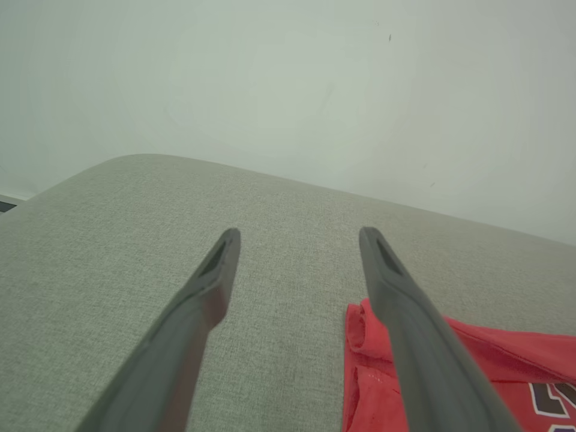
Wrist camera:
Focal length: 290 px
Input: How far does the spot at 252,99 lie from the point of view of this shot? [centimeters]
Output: 58.3cm.
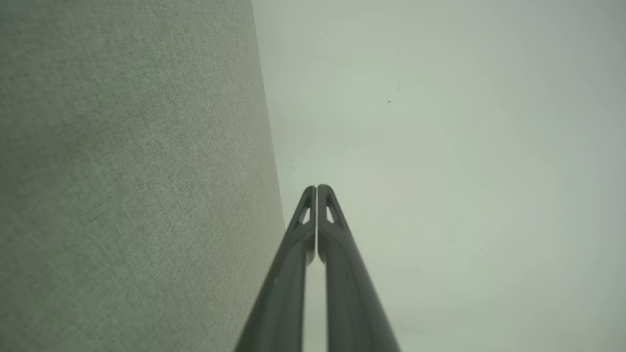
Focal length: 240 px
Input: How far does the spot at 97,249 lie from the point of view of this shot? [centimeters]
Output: 12.6cm.
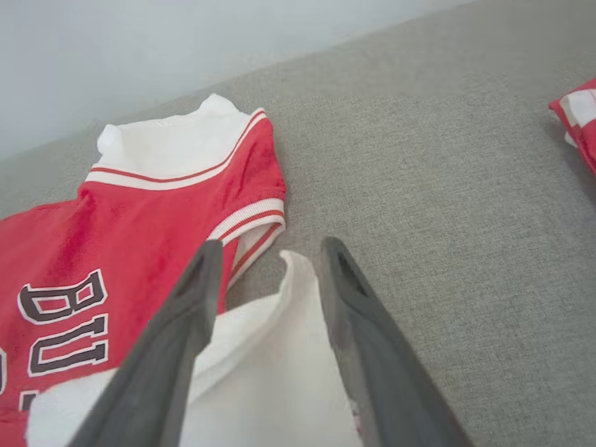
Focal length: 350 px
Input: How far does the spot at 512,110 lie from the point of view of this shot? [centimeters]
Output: 23.4cm.
